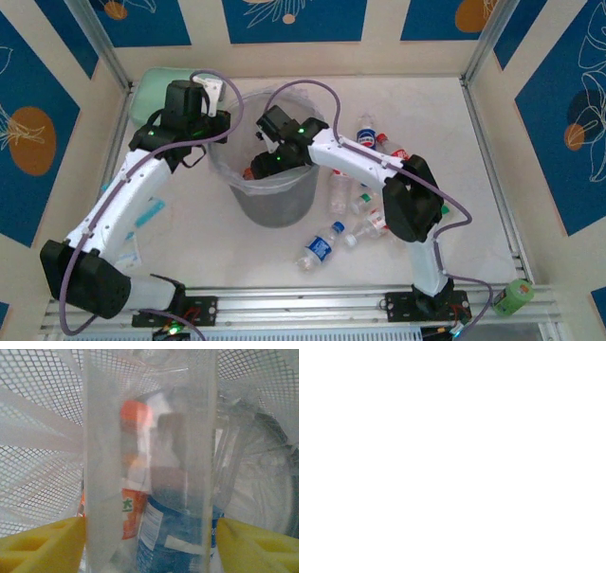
finger alignment to the blue-labelled bottle at (x=172, y=536): Right: 1.7 centimeters, down: 4.1 centimeters
TCP approach distance the blue-labelled bottle at (x=172, y=536): 3.0 centimeters
